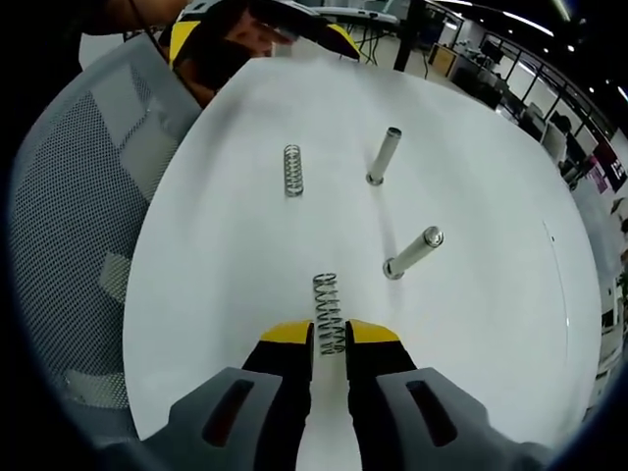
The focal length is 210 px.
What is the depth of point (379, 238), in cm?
15.7
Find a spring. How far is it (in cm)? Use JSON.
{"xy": [330, 324], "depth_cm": 12.1}
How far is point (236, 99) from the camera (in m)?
0.245
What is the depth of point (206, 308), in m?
0.117
